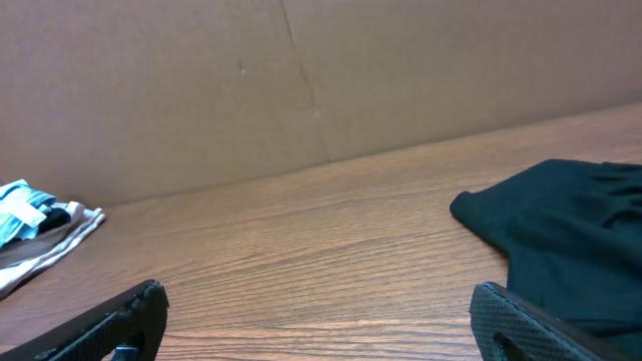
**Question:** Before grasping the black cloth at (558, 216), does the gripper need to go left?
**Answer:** no

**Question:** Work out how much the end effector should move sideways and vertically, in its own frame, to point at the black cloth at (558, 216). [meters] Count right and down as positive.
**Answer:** 0.241, 0.098

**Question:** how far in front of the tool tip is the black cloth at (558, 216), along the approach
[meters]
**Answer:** 0.211

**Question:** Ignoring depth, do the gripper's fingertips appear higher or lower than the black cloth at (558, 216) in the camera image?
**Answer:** lower

